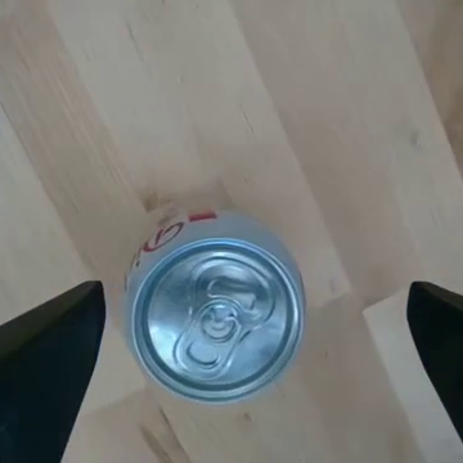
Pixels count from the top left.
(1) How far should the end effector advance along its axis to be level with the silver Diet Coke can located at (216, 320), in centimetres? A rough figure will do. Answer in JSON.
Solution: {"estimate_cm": 4}
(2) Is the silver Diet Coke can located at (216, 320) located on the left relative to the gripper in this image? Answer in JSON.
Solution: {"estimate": true}
